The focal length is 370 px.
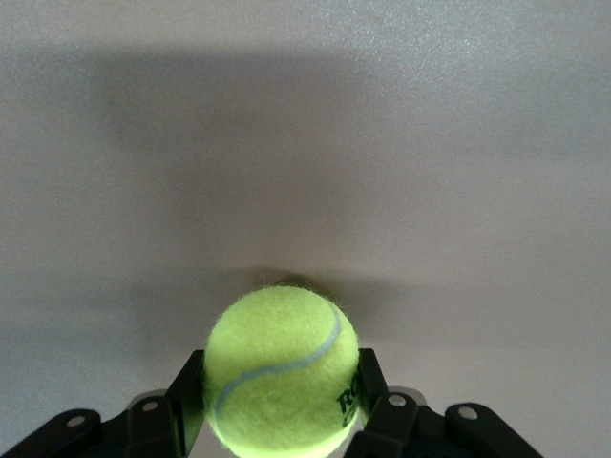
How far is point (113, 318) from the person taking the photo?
17.6cm

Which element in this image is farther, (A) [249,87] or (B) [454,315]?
(B) [454,315]

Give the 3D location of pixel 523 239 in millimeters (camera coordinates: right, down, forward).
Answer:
(93, 4, 158)

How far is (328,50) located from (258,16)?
0.026 m

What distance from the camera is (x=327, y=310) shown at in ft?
0.445

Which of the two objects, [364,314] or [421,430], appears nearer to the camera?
[421,430]

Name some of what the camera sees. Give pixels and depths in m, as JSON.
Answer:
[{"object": "ball", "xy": [283, 370], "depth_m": 0.119}]

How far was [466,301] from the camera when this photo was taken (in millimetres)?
171

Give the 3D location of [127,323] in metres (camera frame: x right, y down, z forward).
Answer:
(-0.087, 0.045, 0.177)

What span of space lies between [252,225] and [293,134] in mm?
42

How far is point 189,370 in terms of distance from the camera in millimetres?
136

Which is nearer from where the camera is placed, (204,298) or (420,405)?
(420,405)

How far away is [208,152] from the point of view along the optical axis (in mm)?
144

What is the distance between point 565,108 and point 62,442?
19.4cm

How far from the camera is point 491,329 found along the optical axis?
0.178 meters

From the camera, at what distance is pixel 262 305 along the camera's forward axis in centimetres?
13.6

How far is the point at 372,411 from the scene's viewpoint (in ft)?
0.356
